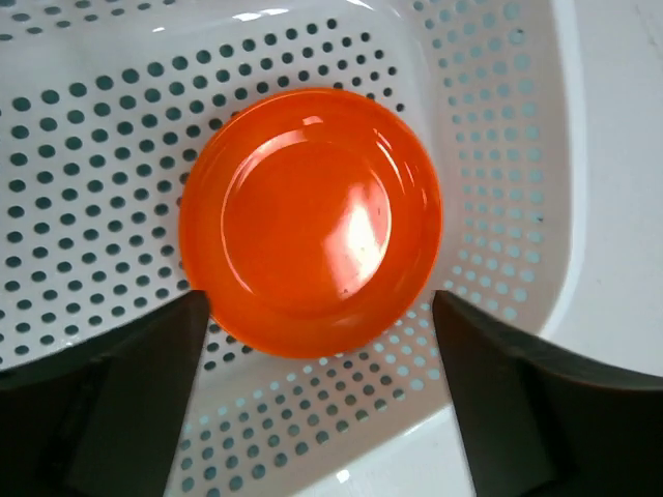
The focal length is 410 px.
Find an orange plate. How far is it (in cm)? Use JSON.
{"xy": [311, 221], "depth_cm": 22.0}
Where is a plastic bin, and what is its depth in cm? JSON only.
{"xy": [497, 155], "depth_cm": 22.5}
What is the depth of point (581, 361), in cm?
8.1
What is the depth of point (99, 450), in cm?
8.1
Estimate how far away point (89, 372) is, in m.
0.078
